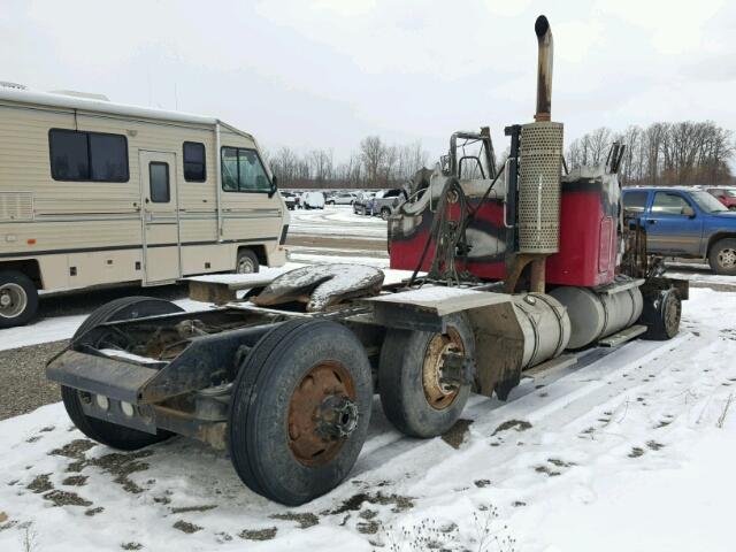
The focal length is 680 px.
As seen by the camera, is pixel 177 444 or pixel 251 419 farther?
pixel 177 444

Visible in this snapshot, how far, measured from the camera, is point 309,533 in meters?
3.43

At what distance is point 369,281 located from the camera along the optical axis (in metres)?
5.22

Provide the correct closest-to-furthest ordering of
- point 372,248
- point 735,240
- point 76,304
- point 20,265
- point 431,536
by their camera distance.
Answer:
1. point 431,536
2. point 20,265
3. point 76,304
4. point 735,240
5. point 372,248

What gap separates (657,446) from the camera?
15.2 ft

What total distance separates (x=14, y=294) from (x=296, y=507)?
694 centimetres

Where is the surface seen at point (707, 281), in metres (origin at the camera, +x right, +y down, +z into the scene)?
(6.72, 0.10, 13.47)

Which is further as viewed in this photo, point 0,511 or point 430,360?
point 430,360

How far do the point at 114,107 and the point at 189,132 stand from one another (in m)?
1.35

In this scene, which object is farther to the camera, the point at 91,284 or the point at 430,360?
the point at 91,284

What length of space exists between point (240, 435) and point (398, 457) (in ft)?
4.53

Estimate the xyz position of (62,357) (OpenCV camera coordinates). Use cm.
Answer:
(-185, 49, 412)

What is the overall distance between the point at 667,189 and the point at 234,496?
13.8 metres

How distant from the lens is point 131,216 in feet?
33.4

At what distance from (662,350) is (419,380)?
419cm

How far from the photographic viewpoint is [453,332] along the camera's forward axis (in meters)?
4.96

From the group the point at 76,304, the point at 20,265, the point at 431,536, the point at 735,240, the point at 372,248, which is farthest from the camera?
the point at 372,248

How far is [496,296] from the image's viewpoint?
4.98 meters

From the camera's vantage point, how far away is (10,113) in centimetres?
876

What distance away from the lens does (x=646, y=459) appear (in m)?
4.42

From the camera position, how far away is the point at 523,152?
6.22 m

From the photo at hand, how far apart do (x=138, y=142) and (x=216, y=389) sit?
7482mm

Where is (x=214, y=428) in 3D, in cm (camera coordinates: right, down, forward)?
(-81, 80, 359)
